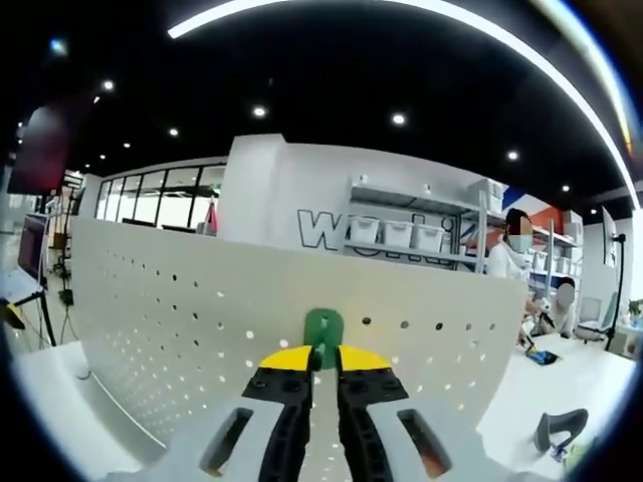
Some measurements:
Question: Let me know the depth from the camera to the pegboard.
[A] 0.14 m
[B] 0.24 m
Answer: [A]

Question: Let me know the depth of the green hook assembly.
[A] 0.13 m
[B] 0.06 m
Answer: [A]

